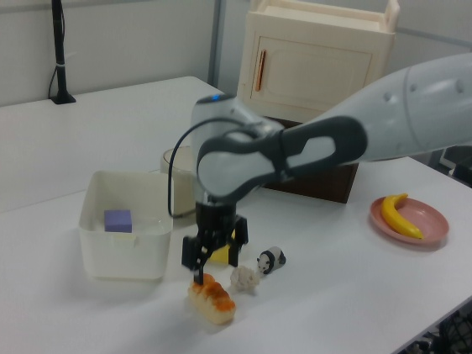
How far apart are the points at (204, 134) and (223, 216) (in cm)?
15.5
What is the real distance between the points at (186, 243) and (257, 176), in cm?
26.0
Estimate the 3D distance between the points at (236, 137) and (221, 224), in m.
0.21
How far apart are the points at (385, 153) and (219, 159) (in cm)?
22.0
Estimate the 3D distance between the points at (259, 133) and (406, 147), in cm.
22.2
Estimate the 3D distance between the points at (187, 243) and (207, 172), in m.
0.21
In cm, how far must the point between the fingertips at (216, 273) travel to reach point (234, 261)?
4.6
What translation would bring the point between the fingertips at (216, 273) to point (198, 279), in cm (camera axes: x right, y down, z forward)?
-3.4, 0.5, -4.0
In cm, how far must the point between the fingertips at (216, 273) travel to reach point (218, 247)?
6.6
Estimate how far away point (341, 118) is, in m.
0.64
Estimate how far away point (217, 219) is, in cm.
90.0
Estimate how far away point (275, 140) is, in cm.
67.8
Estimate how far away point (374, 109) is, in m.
0.63
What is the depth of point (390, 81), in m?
0.63
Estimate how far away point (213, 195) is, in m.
0.75
